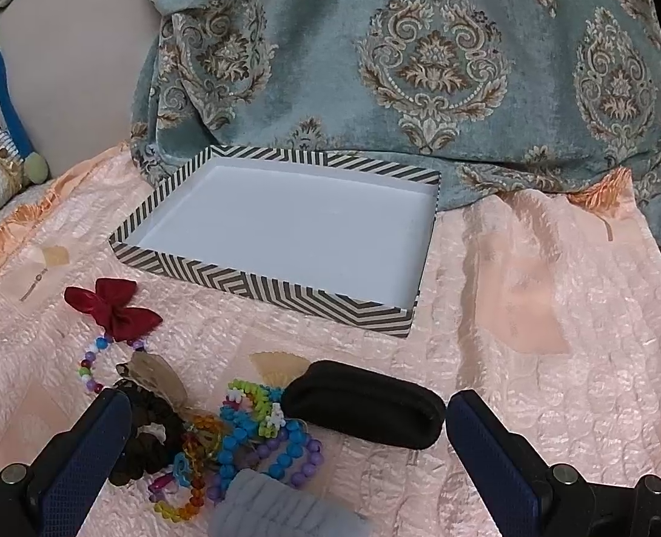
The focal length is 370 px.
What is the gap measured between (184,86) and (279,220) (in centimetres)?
27.0

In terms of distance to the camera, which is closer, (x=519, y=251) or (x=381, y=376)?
(x=381, y=376)

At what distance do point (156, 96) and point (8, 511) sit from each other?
23.77 inches

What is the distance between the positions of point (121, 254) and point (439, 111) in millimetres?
444

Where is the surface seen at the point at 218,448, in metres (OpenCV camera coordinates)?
(-0.069, 0.114, 0.209)

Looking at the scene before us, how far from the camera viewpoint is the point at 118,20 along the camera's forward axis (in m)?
0.484

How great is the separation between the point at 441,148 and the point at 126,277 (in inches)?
17.04

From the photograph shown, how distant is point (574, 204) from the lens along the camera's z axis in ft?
1.422

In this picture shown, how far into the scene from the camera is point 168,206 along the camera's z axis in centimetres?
45.1

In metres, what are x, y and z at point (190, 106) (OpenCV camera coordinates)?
(-0.208, -0.253, 0.507)

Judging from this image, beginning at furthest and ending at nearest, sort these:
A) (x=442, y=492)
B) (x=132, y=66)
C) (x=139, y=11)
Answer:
(x=132, y=66) → (x=139, y=11) → (x=442, y=492)

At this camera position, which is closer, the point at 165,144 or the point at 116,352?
the point at 116,352

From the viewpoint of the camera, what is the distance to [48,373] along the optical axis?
262 mm

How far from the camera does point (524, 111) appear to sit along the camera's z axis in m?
0.436

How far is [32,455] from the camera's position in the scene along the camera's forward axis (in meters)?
0.204

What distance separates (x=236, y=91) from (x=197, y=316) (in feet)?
1.228

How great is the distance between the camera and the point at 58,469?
0.056 m

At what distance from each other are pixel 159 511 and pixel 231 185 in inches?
16.06

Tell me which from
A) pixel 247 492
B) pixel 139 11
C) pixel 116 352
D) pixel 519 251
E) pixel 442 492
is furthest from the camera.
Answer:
pixel 139 11

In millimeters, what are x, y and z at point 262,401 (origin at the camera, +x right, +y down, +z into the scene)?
(-47, 95, 251)

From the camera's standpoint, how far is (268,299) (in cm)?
33.1

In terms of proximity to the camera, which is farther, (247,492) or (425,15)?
(425,15)

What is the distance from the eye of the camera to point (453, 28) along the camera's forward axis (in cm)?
41.9
